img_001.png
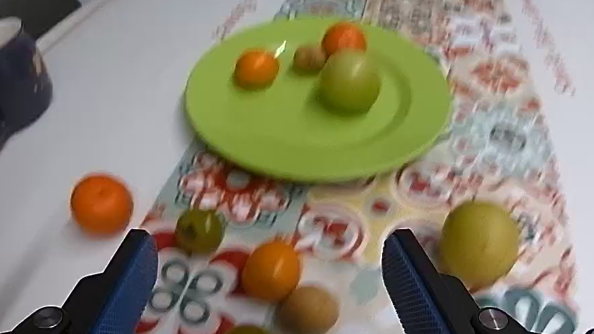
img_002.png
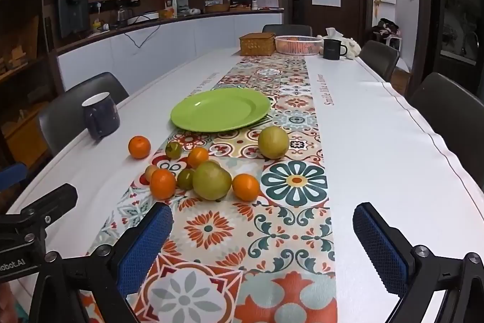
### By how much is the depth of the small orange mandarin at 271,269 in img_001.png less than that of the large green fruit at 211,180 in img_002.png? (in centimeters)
4.5

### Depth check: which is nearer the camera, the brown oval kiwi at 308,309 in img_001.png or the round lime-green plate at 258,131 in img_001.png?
brown oval kiwi

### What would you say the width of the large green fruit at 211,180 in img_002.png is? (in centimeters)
4.8

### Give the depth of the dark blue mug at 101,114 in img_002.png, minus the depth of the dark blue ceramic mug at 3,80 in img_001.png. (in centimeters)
8.2

